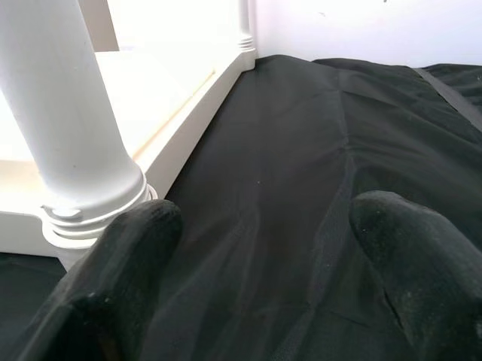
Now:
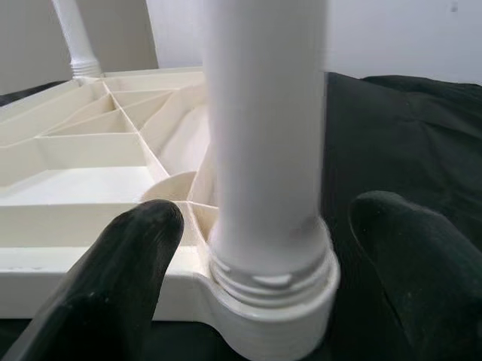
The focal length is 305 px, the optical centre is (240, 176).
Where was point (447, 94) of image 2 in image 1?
[381, 74]
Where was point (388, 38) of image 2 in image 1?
[332, 24]
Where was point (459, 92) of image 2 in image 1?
[390, 73]
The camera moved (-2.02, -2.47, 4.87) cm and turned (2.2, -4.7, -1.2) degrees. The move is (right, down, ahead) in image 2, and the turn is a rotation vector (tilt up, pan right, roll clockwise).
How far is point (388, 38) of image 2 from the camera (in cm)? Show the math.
Match in image 1: (332, 24)
Lens distortion: small
Without the rotation = (332, 24) rotated by (-2.2, 4.7, 1.2) degrees = (361, 36)
Disparity in x = 361 - 388 = -27 px
Pixels from centre = 361 - 240 = 121 px
Depth = (focal length * move right - pixels from centre * move ahead) / disparity = (305 * (-2.02) - 121 * 4.87) / (-27) = (-616.1 - 589.27) / (-27) = -1205.37 / (-27) = 44.6 cm
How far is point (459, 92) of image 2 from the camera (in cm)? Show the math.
Match in image 1: (390, 73)
Lens distortion: small
Without the rotation = (390, 73) rotated by (-2.2, 4.7, 1.2) degrees = (422, 85)
Disparity in x = 422 - 459 = -37 px
Pixels from centre = 422 - 240 = 182 px
Depth = (focal length * move right - pixels from centre * move ahead) / disparity = (305 * (-2.02) - 182 * 4.87) / (-37) = (-616.1 - 886.34) / (-37) = -1502.44 / (-37) = 40.6 cm
